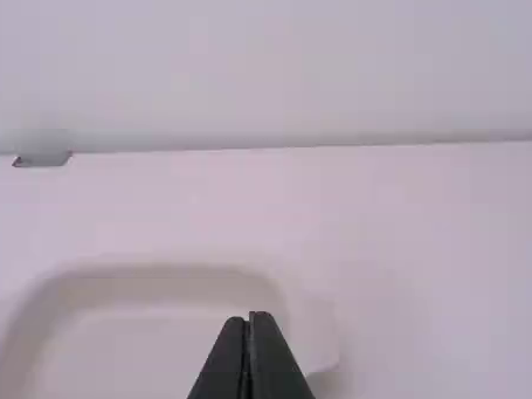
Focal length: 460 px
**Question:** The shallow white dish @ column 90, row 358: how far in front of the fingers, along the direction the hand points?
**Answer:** About 16 centimeters.

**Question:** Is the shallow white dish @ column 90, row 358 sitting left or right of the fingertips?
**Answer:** Pretty sure it's left.

